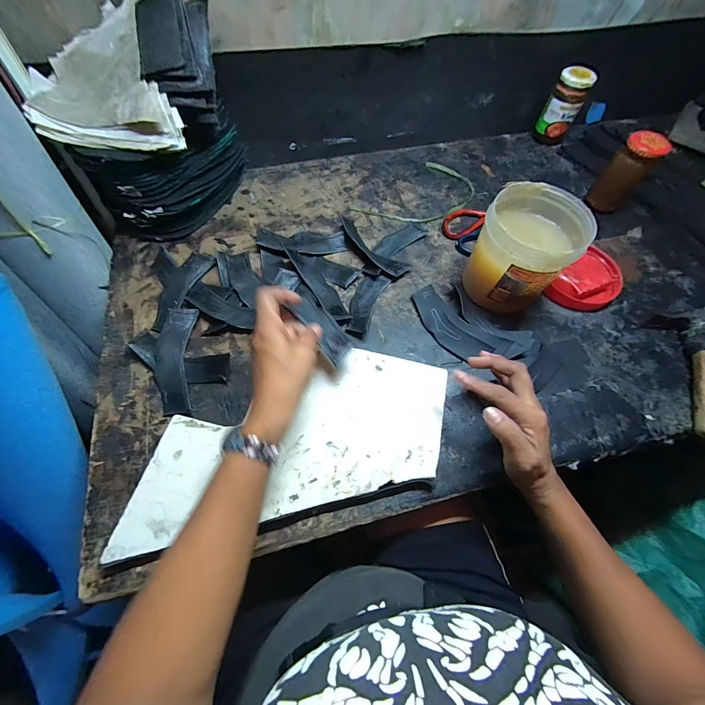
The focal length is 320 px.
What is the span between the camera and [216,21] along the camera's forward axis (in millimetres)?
463

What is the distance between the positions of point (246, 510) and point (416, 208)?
0.523 meters

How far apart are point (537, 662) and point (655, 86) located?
3.717 feet

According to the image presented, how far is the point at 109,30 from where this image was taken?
42.4 cm

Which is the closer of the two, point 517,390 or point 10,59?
point 517,390

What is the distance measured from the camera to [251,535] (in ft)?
0.885

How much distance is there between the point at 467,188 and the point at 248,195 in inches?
15.59

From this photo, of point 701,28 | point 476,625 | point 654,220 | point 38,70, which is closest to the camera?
point 476,625

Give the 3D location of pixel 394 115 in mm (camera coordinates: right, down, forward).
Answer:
(81, -455, 614)

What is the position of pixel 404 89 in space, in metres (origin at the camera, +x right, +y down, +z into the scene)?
(0.095, -0.479, 0.582)

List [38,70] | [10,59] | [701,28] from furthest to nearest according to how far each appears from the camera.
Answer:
[701,28], [38,70], [10,59]

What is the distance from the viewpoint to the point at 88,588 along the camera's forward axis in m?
0.305

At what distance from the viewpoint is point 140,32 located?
387 mm

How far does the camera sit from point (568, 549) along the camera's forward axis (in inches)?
12.28

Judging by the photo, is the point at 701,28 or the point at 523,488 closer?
the point at 523,488

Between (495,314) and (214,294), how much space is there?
403mm

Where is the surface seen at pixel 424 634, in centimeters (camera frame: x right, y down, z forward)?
(4.8, 19.0, 21.5)

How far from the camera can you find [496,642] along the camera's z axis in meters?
0.207

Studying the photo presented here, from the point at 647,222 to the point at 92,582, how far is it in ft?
3.051

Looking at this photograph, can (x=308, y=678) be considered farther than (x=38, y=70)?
No

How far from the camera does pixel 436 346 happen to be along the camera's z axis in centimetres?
44.1

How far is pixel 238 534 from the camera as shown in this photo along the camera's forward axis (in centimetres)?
25.6

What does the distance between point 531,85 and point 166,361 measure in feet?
2.682
